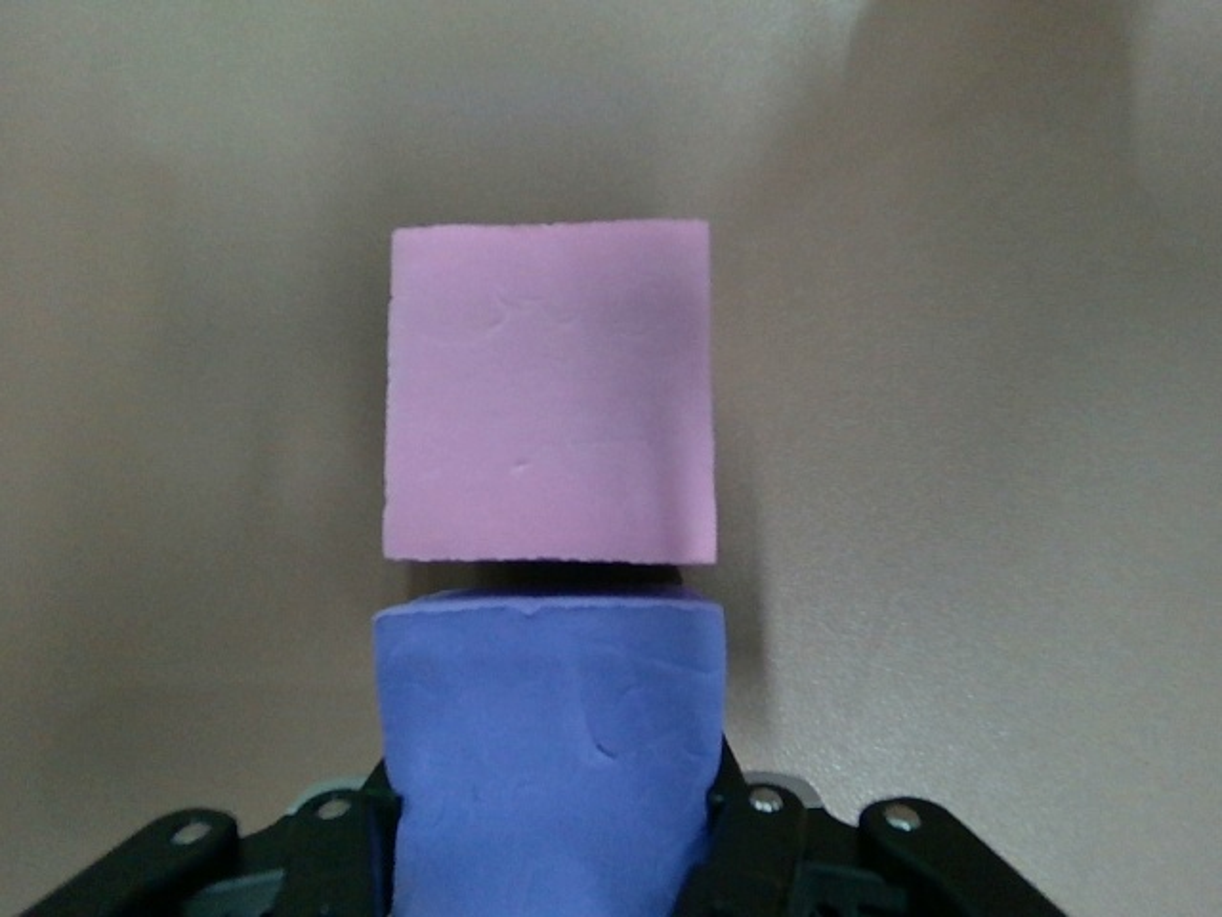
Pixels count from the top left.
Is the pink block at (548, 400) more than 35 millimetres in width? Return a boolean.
true
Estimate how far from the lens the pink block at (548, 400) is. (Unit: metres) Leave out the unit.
0.126
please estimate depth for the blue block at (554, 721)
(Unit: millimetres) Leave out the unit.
113
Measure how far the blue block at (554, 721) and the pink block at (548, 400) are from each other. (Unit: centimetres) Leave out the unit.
5.2
